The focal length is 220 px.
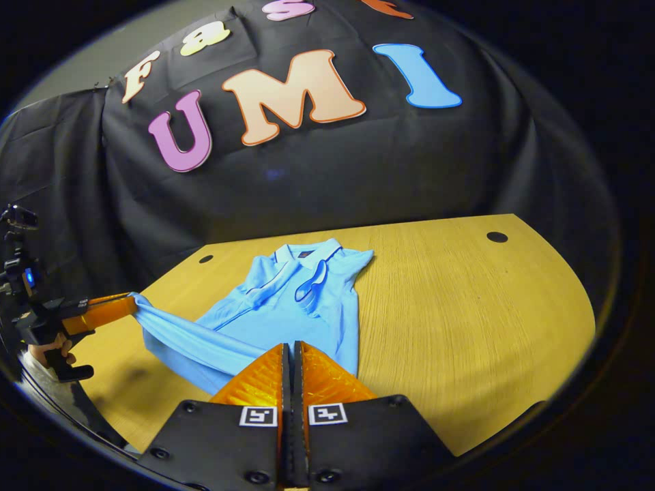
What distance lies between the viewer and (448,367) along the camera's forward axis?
0.601 feet

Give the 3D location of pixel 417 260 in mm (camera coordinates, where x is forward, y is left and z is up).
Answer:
(410, -180, -31)

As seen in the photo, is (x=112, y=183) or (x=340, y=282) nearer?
(x=340, y=282)

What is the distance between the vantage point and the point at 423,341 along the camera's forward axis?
23.1 centimetres

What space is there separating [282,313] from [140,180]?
85.2 centimetres

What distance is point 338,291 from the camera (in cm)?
35.4

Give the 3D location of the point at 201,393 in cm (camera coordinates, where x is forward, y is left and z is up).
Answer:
(18.3, 15.1, -21.8)

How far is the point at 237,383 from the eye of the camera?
80mm

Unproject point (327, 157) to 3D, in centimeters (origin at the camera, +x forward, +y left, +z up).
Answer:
(55.4, -0.7, 27.0)

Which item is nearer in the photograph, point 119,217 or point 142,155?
point 142,155

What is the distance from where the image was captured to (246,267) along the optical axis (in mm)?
540

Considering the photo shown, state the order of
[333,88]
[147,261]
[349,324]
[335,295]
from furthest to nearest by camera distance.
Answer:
1. [147,261]
2. [333,88]
3. [335,295]
4. [349,324]

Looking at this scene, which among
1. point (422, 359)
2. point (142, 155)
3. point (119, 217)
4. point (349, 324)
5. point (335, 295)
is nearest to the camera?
point (422, 359)

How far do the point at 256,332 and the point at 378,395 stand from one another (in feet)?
0.699

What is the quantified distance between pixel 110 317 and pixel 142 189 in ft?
2.621

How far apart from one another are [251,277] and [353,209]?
351 mm

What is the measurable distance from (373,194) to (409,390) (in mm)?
532

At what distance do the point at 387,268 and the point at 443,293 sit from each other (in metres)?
0.128

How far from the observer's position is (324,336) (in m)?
0.274

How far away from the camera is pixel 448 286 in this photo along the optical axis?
31.5cm

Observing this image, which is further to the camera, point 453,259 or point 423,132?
point 423,132

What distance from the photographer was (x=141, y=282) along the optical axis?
75.4 cm

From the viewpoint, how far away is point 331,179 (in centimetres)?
58.3
